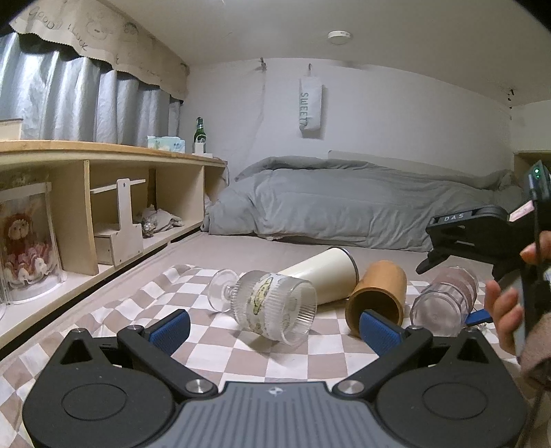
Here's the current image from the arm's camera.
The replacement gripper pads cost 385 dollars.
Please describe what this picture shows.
The picture shows several drinking vessels lying on their sides on a checked cloth, with black gripper fingers in the foreground and a bed, shelf and curtains in the background.

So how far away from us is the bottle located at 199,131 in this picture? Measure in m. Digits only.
1.29

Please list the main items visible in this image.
Cups, goblet, checked cloth, bed, shelf, curtains, bottle, gripper

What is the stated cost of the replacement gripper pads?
The replacement gripper pads cost 385 dollars.

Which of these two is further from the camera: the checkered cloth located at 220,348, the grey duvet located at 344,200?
grey duvet

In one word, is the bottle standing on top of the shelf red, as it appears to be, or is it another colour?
Green

